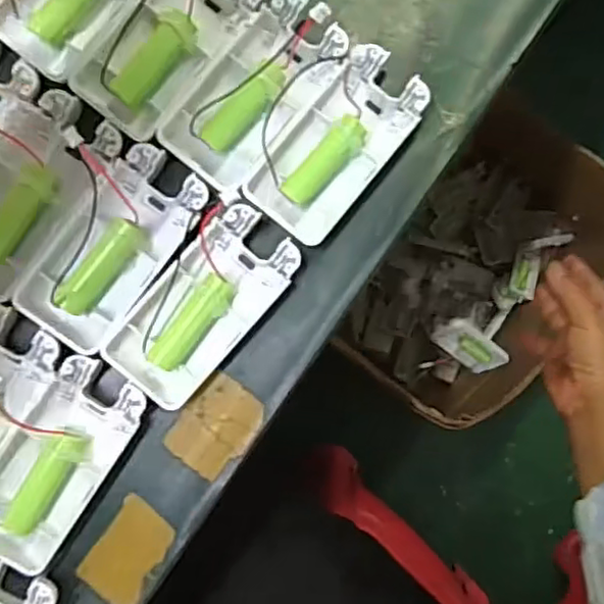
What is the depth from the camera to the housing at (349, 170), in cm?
31.7
